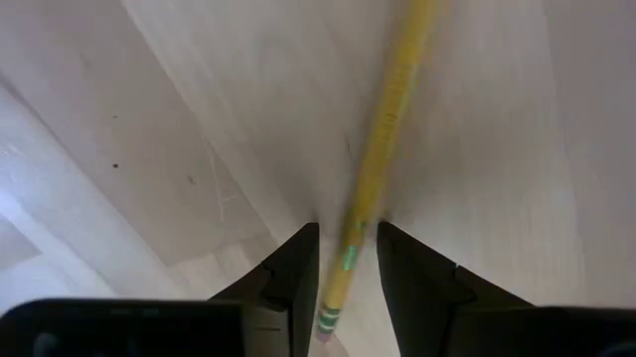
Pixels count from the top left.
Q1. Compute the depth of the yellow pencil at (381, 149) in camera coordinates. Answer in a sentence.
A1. By my estimate, the yellow pencil at (381, 149) is 9.4 centimeters from the camera.

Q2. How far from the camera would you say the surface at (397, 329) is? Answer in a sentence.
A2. The camera is separated from the surface at (397, 329) by 8.6 centimeters.

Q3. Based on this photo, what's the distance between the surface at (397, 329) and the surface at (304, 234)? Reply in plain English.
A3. Straight-line distance, the surface at (397, 329) to the surface at (304, 234): 3.6 centimeters.

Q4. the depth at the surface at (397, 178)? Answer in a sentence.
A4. The surface at (397, 178) lies at roughly 9.8 centimeters from the camera.

